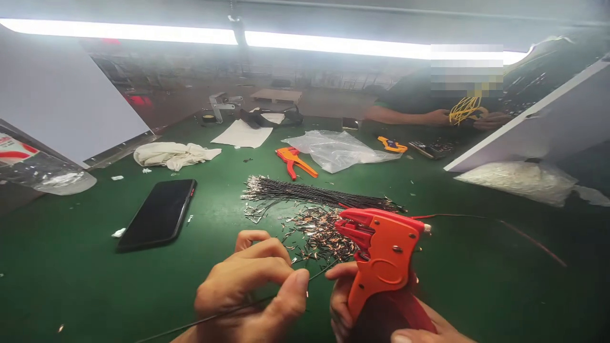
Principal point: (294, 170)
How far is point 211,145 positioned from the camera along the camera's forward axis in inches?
19.23

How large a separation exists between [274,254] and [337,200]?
0.210 meters

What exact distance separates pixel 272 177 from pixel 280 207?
0.371ft

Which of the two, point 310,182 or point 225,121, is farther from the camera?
point 225,121

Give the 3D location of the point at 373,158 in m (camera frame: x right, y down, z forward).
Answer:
(0.239, -0.047, 0.454)

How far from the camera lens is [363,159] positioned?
456mm

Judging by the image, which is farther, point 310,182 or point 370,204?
point 310,182

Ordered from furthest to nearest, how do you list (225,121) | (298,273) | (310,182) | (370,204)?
(225,121), (310,182), (370,204), (298,273)

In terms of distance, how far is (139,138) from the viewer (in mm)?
499

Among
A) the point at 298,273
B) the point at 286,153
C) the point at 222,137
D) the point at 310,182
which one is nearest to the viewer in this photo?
the point at 298,273

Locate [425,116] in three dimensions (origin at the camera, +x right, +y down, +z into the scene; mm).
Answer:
(576, -317, 663)

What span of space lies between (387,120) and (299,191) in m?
0.688

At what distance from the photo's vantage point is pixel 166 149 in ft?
1.240

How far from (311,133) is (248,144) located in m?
0.220

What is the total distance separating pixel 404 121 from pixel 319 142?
0.538 metres

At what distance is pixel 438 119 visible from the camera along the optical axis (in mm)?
651

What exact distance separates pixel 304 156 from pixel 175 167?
348 millimetres

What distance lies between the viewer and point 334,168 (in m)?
0.403

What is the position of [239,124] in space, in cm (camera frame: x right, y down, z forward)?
(-23.1, -25.6, 63.1)

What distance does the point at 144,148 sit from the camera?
1.218 feet

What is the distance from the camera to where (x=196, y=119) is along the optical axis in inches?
24.49

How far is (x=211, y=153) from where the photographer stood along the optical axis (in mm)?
451

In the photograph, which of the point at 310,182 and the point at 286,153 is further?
the point at 286,153
